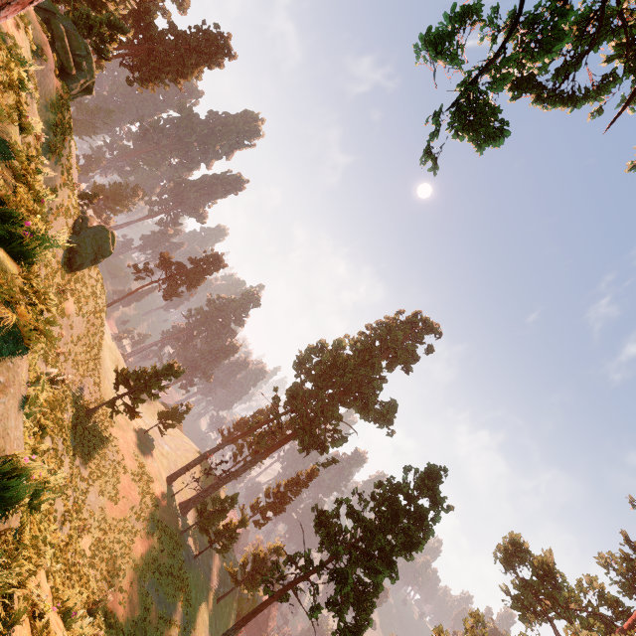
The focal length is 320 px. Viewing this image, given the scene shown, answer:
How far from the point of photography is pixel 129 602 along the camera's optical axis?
72.7 ft

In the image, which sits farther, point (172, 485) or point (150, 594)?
point (172, 485)

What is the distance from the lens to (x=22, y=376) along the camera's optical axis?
3.07m

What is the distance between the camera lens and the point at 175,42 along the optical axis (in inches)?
1489

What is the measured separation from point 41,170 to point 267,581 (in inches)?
1158

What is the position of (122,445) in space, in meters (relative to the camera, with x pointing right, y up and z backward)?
(-19.06, -12.46, -31.03)

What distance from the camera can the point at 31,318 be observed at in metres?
3.05

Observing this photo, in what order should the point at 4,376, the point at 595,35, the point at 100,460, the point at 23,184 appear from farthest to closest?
the point at 100,460 → the point at 595,35 → the point at 23,184 → the point at 4,376

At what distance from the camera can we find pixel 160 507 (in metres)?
30.4

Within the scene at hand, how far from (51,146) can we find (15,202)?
1656 centimetres

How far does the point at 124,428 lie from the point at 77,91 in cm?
2951

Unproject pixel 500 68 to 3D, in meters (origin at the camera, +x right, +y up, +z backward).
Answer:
(5.52, 7.57, -9.63)

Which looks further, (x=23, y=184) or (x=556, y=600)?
(x=556, y=600)

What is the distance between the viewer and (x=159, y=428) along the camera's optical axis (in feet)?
129

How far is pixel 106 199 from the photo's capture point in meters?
63.4

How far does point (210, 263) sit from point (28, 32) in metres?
52.1

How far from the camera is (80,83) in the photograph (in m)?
19.1

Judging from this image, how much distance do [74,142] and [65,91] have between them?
9425mm

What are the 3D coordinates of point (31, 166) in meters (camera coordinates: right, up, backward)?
(-4.54, 2.40, -5.03)

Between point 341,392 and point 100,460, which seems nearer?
point 100,460

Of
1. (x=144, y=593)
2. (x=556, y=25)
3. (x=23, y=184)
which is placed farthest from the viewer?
(x=144, y=593)

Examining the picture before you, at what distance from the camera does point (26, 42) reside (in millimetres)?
10312

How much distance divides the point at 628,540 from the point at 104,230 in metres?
64.1
